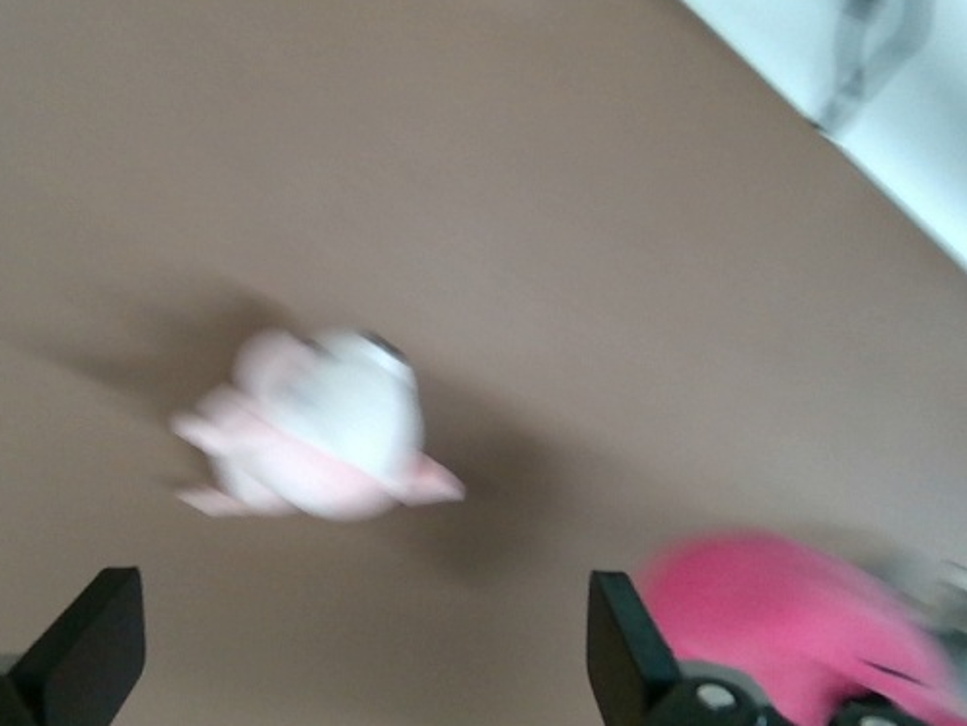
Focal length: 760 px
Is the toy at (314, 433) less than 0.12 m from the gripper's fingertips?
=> No
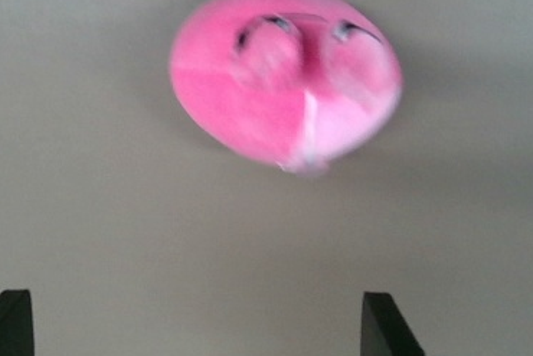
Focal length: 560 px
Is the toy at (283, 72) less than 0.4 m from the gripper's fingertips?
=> Yes
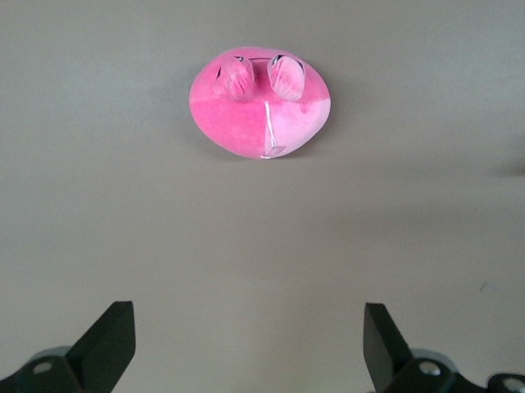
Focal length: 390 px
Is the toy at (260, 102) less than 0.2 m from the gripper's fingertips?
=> No
